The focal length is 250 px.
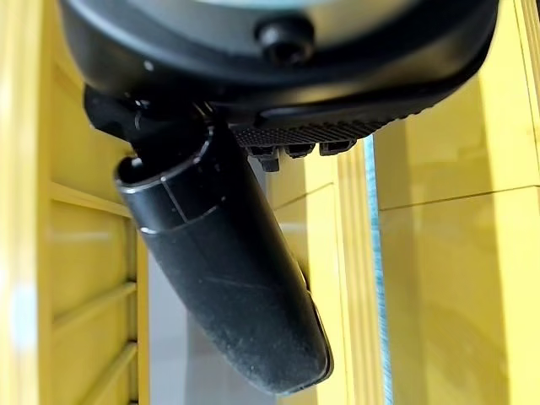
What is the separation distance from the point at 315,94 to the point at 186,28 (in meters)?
0.027

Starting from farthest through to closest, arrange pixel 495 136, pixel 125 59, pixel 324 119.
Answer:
pixel 495 136, pixel 324 119, pixel 125 59

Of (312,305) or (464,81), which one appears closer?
(464,81)

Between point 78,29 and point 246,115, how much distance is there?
0.111ft

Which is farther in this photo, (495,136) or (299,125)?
(495,136)

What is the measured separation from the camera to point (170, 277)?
6.8cm

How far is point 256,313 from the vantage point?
70 millimetres

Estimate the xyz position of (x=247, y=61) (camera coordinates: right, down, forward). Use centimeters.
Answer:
(-0.4, -2.7, 4.7)

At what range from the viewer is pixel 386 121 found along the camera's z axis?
0.074 meters

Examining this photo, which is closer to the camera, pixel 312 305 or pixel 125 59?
pixel 125 59

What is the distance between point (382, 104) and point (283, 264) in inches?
1.85

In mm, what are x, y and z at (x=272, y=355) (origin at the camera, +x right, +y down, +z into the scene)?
(1, 44, 77)

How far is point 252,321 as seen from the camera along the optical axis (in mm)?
71

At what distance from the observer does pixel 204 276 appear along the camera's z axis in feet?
0.215

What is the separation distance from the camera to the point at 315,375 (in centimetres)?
8.5

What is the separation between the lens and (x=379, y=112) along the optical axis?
2.50 inches

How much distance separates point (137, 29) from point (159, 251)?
1.82 inches

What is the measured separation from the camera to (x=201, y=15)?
42 mm

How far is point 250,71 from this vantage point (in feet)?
0.156

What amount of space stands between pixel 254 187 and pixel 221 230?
0.048 feet

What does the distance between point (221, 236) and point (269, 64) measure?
38 millimetres

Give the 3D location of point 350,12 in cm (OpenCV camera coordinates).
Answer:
(1.4, -3.4, 4.3)

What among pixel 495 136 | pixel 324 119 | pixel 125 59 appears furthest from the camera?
pixel 495 136
